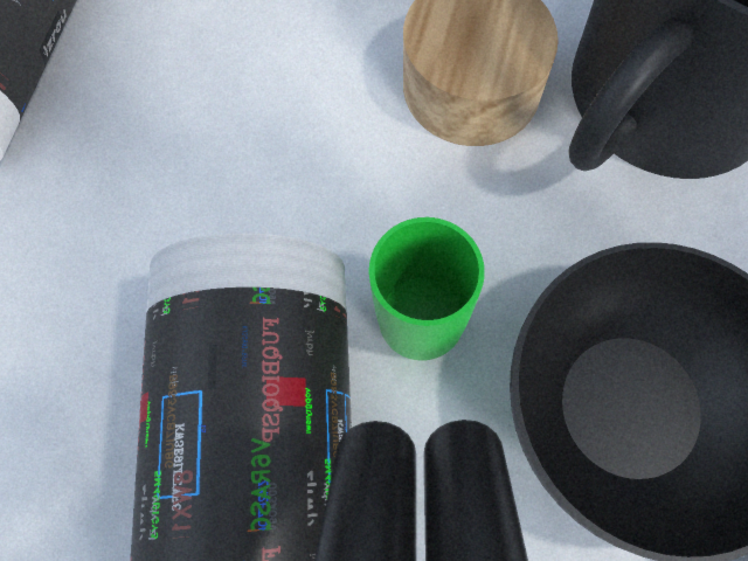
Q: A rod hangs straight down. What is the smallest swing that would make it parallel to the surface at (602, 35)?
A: Approximately 2 degrees
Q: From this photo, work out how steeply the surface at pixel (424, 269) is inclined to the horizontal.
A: Approximately 88 degrees
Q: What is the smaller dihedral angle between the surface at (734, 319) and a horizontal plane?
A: Approximately 62 degrees
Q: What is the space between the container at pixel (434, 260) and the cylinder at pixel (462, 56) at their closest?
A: Approximately 2.1 in
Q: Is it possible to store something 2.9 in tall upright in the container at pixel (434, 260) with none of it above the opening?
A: No
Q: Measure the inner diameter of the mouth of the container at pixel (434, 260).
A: Approximately 1.1 in
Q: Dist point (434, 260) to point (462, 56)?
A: Approximately 2.9 in
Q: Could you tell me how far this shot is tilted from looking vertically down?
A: Approximately 19 degrees
